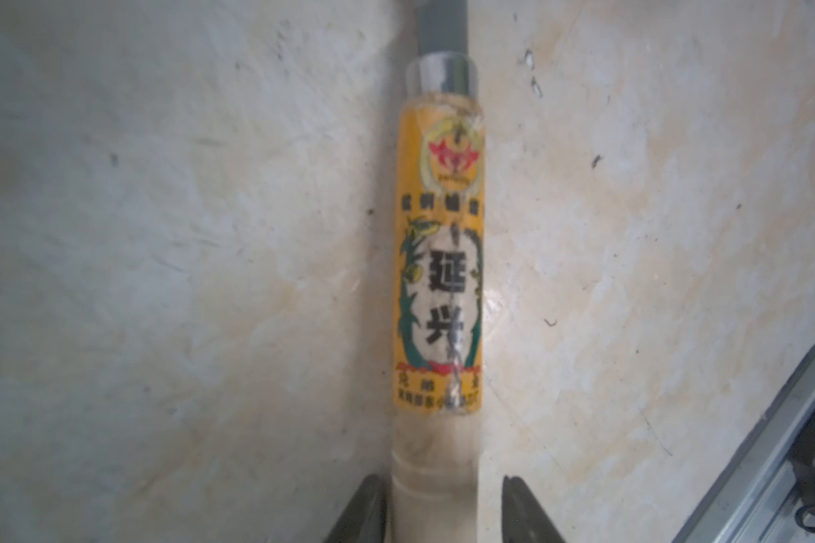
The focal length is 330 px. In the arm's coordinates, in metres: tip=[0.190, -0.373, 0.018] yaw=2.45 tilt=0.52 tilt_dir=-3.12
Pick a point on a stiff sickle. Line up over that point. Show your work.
Stiff sickle: at (438, 276)
Going straight down, the gripper lands at: (434, 487)
Offset right in the picture ≈ -0.005 m
Offset up in the picture ≈ 0.058 m
Picture right, in the arm's axes = (cos(yaw), sin(yaw)) = (cos(2.45), sin(2.45)) = (-0.770, 0.638)
Picture up, in the arm's axes = (-sin(yaw), cos(yaw)) = (-0.638, -0.770)
Move = offset right · picture right + offset up · picture up = -0.005 · (-0.770, 0.638) + 0.058 · (-0.638, -0.770) = (-0.033, -0.048) m
Target = tip + move = (0.190, -0.373) + (-0.033, -0.048) = (0.157, -0.421) m
Length of the move = √((-0.033)² + (-0.048)²) = 0.058 m
Lined up before moving (within 0.02 m)? 0.058 ≥ 0.02, so no
